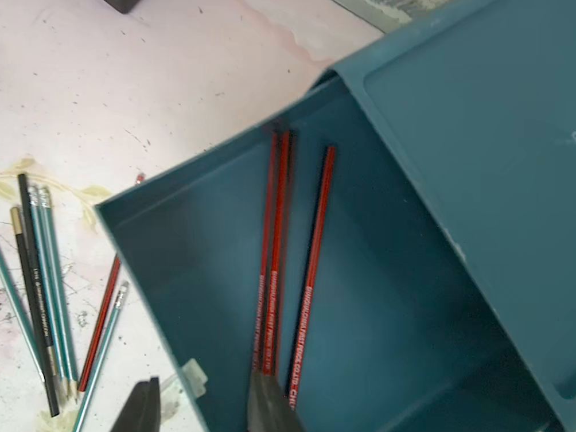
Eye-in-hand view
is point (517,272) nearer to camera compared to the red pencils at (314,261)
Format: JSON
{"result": true}
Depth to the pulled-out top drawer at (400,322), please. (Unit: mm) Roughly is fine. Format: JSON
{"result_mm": 266}
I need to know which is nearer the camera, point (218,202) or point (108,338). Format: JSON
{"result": "point (218,202)"}
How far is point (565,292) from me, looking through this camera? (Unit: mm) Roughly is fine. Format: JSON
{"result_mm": 221}
